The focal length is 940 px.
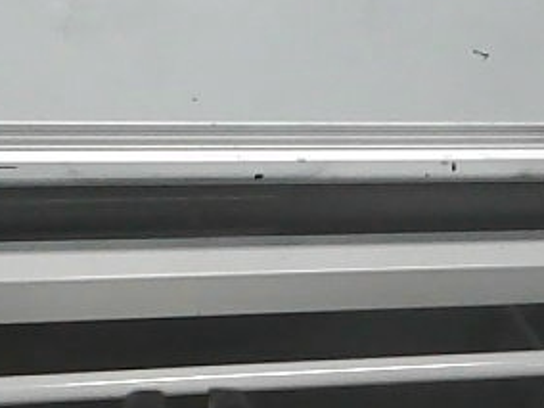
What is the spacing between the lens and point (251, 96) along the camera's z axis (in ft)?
0.904

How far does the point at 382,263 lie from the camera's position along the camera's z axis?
0.327m

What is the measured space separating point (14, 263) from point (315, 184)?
99mm

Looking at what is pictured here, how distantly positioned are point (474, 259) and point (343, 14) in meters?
0.113

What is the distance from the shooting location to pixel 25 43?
24.8cm

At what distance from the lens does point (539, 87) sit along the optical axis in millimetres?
299

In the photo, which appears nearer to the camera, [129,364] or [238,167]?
[238,167]

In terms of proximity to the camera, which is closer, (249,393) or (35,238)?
(35,238)

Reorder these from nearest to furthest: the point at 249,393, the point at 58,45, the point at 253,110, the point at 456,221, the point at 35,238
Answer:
the point at 58,45
the point at 253,110
the point at 35,238
the point at 456,221
the point at 249,393

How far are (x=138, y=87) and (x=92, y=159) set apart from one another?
2.6 cm

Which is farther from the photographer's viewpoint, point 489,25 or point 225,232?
point 225,232

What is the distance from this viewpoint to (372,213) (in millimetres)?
321

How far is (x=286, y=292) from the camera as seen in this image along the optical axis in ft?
1.052

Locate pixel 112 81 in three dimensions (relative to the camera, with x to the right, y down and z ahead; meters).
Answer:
(-0.045, -0.034, 0.261)

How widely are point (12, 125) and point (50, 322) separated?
82 millimetres

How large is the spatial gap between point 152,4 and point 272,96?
0.156 feet

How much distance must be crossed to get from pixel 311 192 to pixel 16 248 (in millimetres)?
96

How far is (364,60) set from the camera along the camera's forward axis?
10.95 inches

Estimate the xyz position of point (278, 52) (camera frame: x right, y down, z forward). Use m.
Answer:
(0.002, -0.043, 0.269)

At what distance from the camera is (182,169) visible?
280 millimetres

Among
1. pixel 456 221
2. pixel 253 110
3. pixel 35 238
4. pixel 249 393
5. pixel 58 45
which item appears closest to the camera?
pixel 58 45

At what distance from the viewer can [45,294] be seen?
0.974 ft

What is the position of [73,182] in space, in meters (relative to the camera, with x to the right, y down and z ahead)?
(-0.058, -0.006, 0.274)
